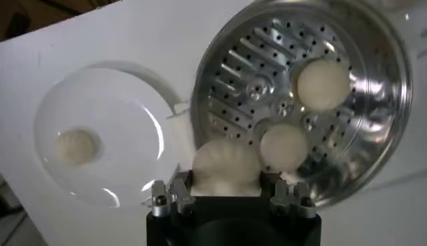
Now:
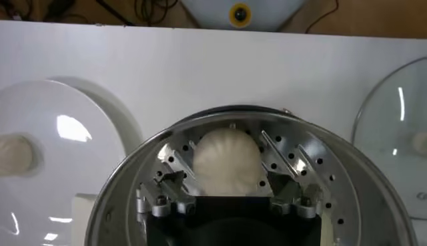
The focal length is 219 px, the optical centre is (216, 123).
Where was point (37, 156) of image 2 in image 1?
[97, 141]
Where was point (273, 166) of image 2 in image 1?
[293, 50]
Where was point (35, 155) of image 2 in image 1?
[94, 141]
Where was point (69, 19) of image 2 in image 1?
hidden
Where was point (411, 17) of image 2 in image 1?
out of view
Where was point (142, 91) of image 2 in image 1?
[161, 52]
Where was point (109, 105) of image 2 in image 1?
[138, 75]
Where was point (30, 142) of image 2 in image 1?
[86, 131]
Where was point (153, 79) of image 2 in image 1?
[165, 38]
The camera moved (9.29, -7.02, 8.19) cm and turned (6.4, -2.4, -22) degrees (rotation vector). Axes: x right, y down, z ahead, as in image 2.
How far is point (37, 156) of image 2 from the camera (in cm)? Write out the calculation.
Match in image 1: (97, 141)
Lens distortion: small
With the camera's turn undone = (97, 141) rotated by (-6.4, 2.4, 22) degrees = (105, 121)
Parallax in x = 105 - 37 = 68 px
Pixels from centre = 105 - 216 = -111 px
Depth = (focal length * move right - pixels from centre * move ahead) / parallax = (219 * 9.29 - (-111) * 8.19) / 68 = (2034.51 - (-909.09)) / 68 = 2943.6 / 68 = 43.3 cm
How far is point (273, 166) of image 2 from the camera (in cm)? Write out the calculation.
Match in image 1: (293, 50)
Lens distortion: small
With the camera's turn undone = (293, 50) rotated by (-6.4, 2.4, 22) degrees = (319, 110)
Parallax in y = 110 - 166 = -56 px
Pixels from centre = 110 - 123 = -13 px
Depth = (focal length * move down - pixels from centre * move ahead) / parallax = (219 * (-7.02) - (-13) * 8.19) / (-56) = (-1537.38 - (-106.47)) / (-56) = -1430.91 / (-56) = 25.6 cm
